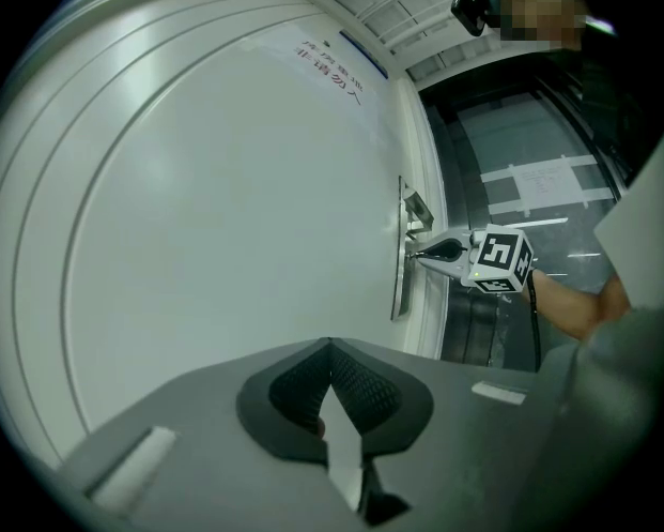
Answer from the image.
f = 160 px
<question>Depth to the bare door at [201, 202], please. [centimetres] Leave out the unit.</question>
<answer>11.1</answer>
<question>How much distance lies between the bare door at [201, 202] and the spot at [245, 190], point to point in centimetres? Leave out the unit.</question>
<answer>4.3</answer>
<question>If you measured straight from the spot at [326, 237] to the spot at [315, 147] with a ruler, what would you get in centimetres? Leave out the unit.</question>
<answer>12.8</answer>
<question>Which is further off, the spot at [443, 285] or the spot at [260, 224]?</question>
<answer>spot at [443, 285]</answer>
